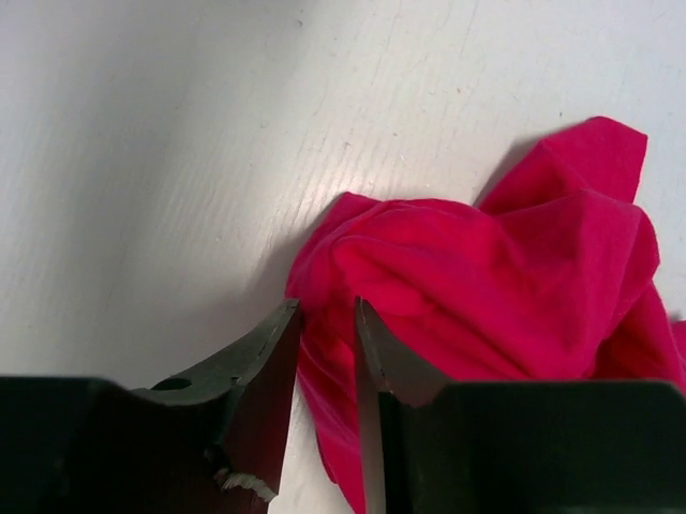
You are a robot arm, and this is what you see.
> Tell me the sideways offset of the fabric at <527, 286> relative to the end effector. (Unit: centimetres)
Right by 8.6 centimetres.
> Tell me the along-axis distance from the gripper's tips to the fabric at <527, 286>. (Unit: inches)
1.0 inches.
